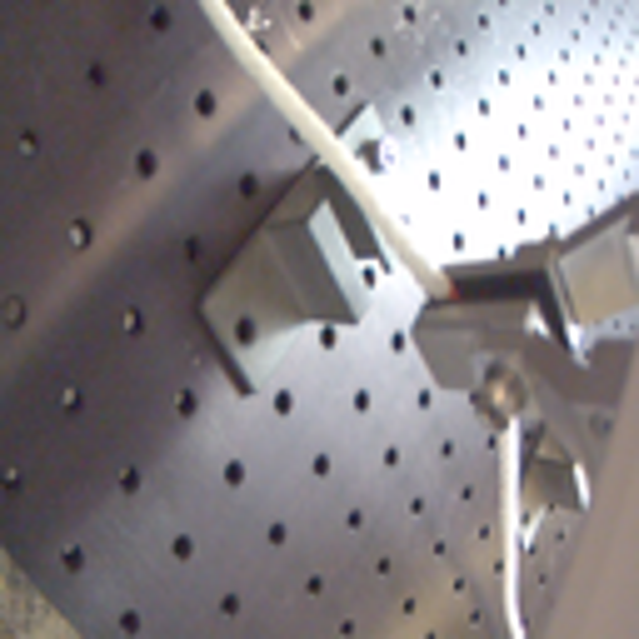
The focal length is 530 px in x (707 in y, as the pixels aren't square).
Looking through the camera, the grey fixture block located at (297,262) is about 16.1 centimetres away.
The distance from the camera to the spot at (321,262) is 15.2 centimetres.
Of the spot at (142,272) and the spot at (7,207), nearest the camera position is the spot at (7,207).
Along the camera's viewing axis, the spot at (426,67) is 21.3 centimetres out.
